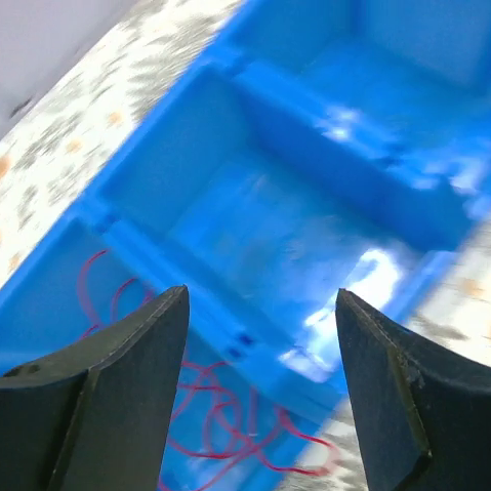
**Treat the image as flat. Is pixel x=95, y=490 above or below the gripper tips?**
below

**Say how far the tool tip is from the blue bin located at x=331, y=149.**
188 millimeters

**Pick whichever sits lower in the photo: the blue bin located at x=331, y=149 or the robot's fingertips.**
the robot's fingertips

